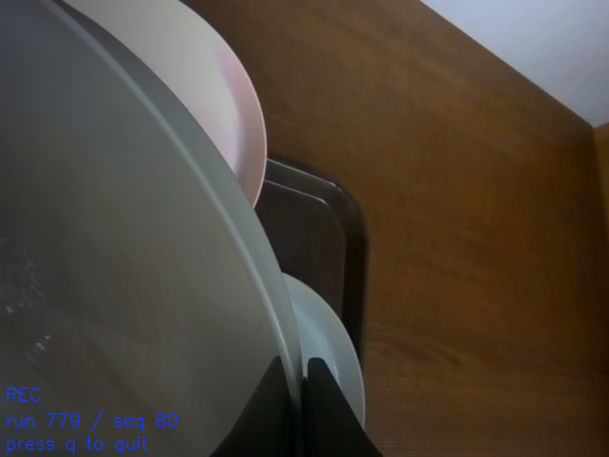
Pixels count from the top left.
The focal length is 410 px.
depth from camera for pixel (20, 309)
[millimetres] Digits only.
128

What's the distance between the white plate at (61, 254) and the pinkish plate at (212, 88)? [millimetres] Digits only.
190

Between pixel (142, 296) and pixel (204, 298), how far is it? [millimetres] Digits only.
22

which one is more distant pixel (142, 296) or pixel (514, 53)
pixel (514, 53)

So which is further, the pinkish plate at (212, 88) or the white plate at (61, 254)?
pinkish plate

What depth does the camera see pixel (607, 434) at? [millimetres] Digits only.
515

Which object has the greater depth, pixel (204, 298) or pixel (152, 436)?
pixel (152, 436)

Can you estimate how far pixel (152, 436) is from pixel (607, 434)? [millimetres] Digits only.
605

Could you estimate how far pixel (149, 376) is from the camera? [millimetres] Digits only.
123

